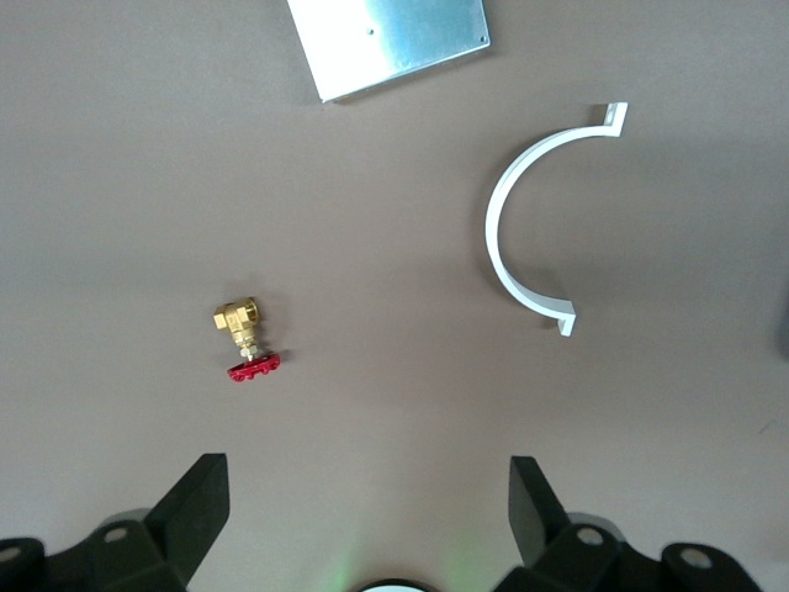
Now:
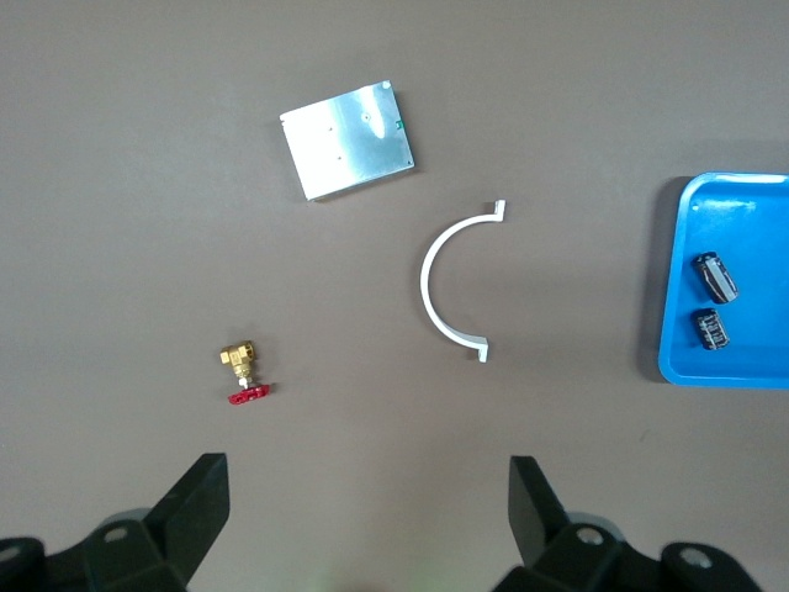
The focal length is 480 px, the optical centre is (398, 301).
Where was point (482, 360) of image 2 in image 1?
[565, 334]
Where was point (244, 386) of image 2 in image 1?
[248, 358]
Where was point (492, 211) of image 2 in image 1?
[603, 120]
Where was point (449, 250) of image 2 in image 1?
[532, 178]
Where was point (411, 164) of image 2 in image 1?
[485, 42]
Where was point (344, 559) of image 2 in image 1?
[376, 544]
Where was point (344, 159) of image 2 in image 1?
[378, 34]
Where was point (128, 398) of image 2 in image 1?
[106, 365]
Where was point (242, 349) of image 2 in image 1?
[242, 311]
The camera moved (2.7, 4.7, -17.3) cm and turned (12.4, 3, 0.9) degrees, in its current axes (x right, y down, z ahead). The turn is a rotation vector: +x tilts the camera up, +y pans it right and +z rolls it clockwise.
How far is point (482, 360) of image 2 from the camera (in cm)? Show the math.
Same point in image 1: (565, 334)
Lens distortion: small
With the camera's turn undone = (565, 334) rotated by (-12.4, -3, -0.9) degrees = (544, 438)
Disparity in y = 438 − 360 = 78 px
Pixels from centre = 438 − 301 = 137 px
Depth = (focal length × move down − pixels from centre × move ahead) ÷ disparity = (480 × 4.7 − 137 × (-17.3)) ÷ 78 = (2256 − (-2370.1)) ÷ 78 = 4626.1 ÷ 78 = 59.3 cm
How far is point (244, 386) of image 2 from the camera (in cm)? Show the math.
Same point in image 1: (248, 358)
Lens distortion: small
With the camera's turn undone = (248, 358) rotated by (-12.4, -3, -0.9) degrees = (213, 473)
Disparity in y = 473 − 386 = 87 px
Pixels from centre = 473 − 301 = 172 px
Depth = (focal length × move down − pixels from centre × move ahead) ÷ disparity = (480 × 4.7 − 172 × (-17.3)) ÷ 87 = (2256 − (-2975.6)) ÷ 87 = 5231.6 ÷ 87 = 60.1 cm
